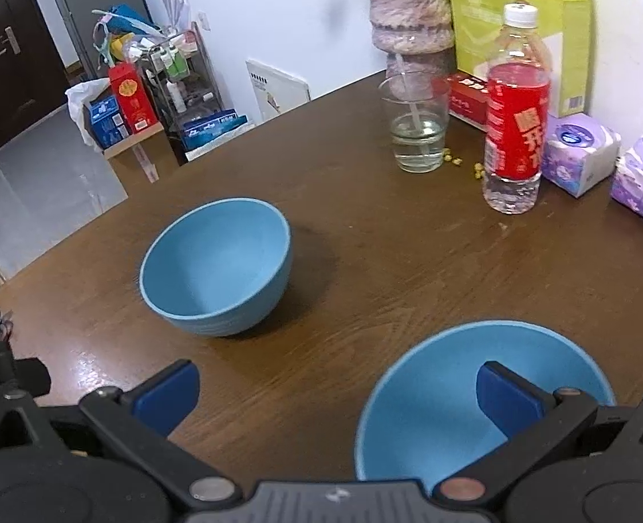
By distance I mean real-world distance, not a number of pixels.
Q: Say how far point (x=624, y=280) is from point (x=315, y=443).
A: approx. 0.33 m
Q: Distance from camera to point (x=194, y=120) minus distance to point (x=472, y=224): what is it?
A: approx. 1.46 m
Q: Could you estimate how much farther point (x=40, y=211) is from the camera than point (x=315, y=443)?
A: approx. 2.03 m
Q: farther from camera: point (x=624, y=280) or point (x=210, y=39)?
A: point (x=210, y=39)
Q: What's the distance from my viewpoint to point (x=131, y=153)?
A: approx. 1.79 m
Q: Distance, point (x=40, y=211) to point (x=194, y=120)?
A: approx. 1.36 m
